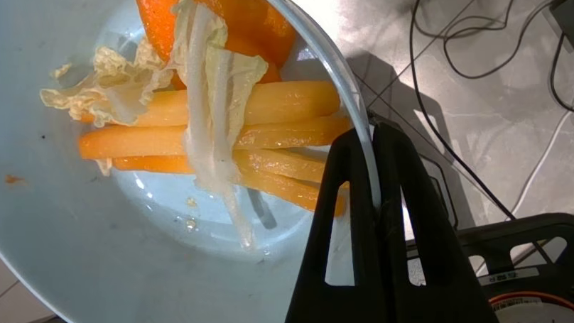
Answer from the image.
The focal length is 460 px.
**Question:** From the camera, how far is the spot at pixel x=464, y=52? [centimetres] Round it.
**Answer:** 93 centimetres

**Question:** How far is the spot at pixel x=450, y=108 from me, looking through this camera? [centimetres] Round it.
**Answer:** 98 centimetres

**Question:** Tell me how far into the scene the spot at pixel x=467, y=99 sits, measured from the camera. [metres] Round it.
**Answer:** 0.96 metres

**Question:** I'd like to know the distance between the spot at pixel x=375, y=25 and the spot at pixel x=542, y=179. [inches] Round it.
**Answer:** 21 inches

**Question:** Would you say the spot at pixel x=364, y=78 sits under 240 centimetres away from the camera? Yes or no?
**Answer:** yes

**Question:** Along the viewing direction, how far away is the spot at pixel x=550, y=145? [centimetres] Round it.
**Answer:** 97 centimetres

